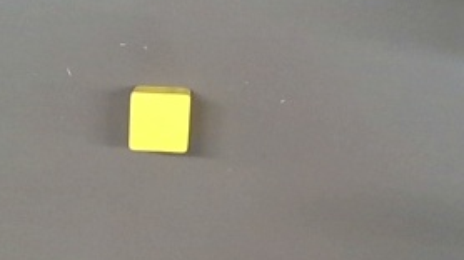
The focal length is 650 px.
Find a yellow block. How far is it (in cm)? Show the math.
Location: (159, 122)
Edges: (157, 150), (161, 87)
Size in pixels = √((161 − 157)² + (150 − 87)²) = 63 px
True size ≈ 5.3 cm
Distance from the camera = focal length × true size / size in pixels = 650 × 5.3 / 63 = 54.7 cm
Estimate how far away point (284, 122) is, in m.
0.59
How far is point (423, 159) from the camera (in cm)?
59.4
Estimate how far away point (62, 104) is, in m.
0.59
